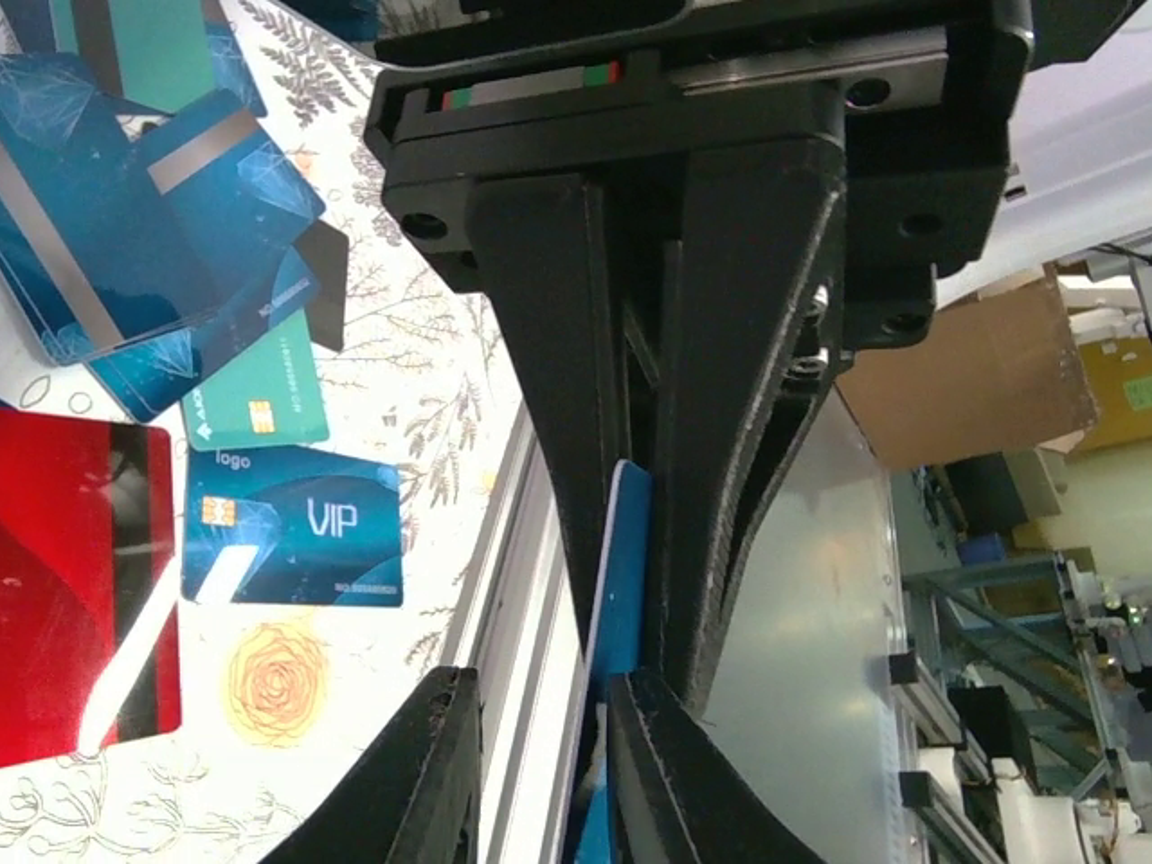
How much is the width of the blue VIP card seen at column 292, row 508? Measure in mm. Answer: 52
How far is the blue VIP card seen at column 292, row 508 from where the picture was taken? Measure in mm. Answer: 258
